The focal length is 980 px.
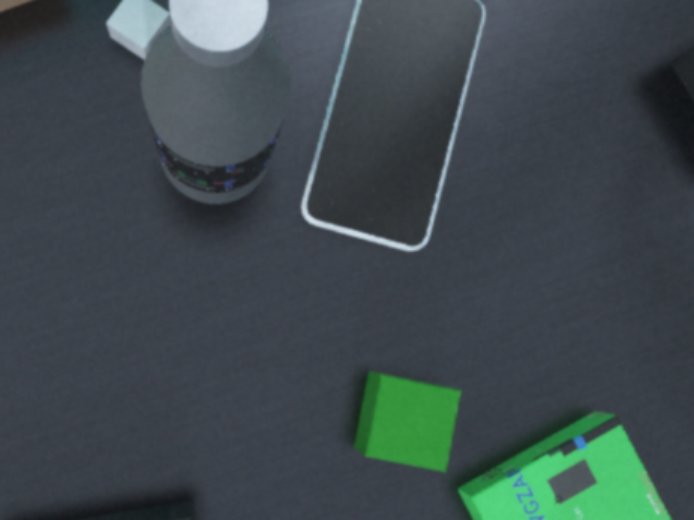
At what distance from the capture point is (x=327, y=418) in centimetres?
52.2

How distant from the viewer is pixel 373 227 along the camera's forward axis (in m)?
0.526

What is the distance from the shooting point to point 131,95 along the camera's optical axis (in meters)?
0.522

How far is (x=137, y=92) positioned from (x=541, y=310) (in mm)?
251

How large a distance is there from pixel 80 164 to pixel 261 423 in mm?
168

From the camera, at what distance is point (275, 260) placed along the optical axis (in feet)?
1.723

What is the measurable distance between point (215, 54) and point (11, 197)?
251 millimetres

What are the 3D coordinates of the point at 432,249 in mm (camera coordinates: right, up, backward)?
(47, 6, -538)

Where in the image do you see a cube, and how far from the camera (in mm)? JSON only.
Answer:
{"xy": [138, 23], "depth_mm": 502}

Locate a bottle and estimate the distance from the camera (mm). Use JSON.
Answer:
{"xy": [216, 83], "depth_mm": 333}

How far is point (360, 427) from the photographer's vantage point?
1.691ft

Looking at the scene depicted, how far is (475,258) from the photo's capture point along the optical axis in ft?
1.773

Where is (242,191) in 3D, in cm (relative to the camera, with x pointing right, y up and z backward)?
(-5.4, 3.5, -50.1)

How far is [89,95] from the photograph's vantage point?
1.701 feet

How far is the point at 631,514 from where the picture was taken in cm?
51.0
